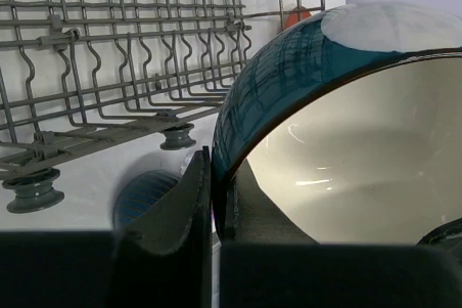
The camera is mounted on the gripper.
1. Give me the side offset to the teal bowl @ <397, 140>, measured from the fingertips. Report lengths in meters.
Right: 0.072 m.
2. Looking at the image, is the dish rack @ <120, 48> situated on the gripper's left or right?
Left.
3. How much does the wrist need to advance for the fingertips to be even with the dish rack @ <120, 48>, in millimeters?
193 mm.
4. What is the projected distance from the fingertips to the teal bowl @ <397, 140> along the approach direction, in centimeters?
1.9 cm.
